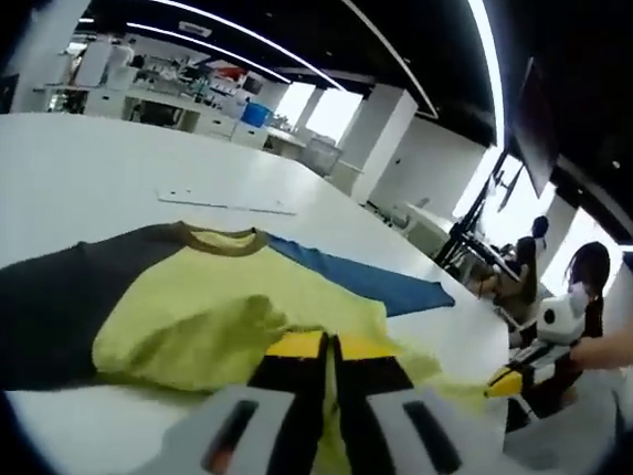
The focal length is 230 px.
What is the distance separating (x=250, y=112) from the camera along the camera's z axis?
2.35 meters

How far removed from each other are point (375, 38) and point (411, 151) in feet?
9.25

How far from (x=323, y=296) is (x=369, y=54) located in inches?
173.34

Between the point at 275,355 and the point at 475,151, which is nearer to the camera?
the point at 275,355

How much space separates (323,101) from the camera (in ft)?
18.51

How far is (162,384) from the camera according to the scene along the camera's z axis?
0.359 feet

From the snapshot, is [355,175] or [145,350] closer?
[145,350]

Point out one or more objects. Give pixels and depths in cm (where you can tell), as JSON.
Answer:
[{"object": "blue box", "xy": [256, 114], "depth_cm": 236.1}, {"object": "big white table", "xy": [96, 173]}]

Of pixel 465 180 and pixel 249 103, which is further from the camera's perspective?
pixel 465 180

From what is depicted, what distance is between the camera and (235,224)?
14.00 inches

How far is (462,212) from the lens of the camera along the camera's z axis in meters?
4.07

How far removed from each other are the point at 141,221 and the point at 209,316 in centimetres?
17.9

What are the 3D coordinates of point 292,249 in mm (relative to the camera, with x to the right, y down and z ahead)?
(-38, 18, 362)

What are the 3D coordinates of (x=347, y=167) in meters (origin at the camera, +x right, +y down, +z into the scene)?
(0.519, -1.189, 3.802)

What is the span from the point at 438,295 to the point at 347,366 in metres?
0.47

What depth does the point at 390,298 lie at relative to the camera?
1.197 ft

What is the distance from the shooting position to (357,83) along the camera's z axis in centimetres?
465.3

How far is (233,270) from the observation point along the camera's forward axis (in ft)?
0.83
